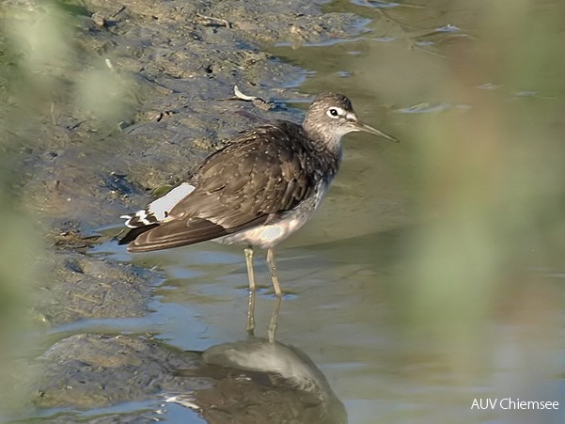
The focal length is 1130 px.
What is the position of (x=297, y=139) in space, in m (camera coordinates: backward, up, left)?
(-7.59, 0.49, -0.10)

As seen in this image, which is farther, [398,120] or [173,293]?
[398,120]

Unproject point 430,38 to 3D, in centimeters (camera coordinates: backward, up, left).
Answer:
(-1153, 178, -151)

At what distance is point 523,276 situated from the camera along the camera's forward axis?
9.15 feet

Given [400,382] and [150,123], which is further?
[150,123]

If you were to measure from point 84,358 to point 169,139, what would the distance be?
370cm

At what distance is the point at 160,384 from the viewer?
227 inches

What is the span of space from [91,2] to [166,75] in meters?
1.59

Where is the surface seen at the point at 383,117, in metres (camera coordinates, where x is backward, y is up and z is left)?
(-9.88, 0.83, -0.88)

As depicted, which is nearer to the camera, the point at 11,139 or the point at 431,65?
the point at 11,139

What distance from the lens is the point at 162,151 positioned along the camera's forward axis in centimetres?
912

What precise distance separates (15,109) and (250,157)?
1.55 m

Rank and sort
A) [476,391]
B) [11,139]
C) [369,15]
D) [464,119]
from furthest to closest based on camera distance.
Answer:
[369,15], [11,139], [476,391], [464,119]

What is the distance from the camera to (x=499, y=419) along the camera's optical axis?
4846 mm

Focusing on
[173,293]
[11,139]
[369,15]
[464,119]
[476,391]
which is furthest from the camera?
[369,15]

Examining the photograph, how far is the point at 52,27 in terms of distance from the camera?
293 cm

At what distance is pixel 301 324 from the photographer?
6.59 metres

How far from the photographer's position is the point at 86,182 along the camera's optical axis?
845 cm

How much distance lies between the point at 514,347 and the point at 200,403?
2867 mm

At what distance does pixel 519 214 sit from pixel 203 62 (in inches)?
322

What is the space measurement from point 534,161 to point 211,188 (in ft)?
10.2

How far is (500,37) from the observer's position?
2.96 meters

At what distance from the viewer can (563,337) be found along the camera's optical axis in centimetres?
571
